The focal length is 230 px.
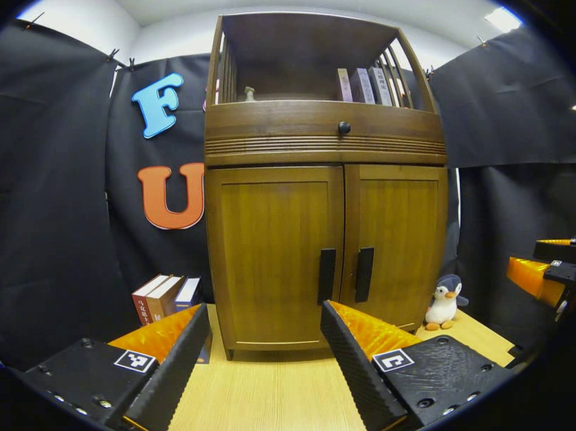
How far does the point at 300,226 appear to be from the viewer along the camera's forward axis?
0.44 m

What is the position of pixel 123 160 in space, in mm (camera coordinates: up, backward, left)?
(256, -744, 681)

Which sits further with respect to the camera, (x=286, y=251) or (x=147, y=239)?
(x=147, y=239)

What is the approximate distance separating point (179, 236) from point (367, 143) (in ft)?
2.56

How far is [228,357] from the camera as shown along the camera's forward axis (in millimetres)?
505

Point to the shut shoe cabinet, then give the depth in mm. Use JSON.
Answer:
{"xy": [324, 233], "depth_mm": 443}

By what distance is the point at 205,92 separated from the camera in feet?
2.59

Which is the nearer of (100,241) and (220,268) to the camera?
(220,268)

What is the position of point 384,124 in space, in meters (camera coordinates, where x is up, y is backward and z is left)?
(0.214, -0.416, -0.207)

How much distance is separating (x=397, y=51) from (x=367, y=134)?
1.07m

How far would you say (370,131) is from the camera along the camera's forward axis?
1.363 feet

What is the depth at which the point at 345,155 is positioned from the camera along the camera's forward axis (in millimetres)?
415

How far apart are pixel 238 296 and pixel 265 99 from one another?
742 mm

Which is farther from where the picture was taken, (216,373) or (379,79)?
(379,79)

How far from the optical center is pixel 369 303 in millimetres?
481

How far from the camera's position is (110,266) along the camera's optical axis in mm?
694

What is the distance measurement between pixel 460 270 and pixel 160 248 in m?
1.62

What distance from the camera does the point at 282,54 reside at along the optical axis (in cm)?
60.3
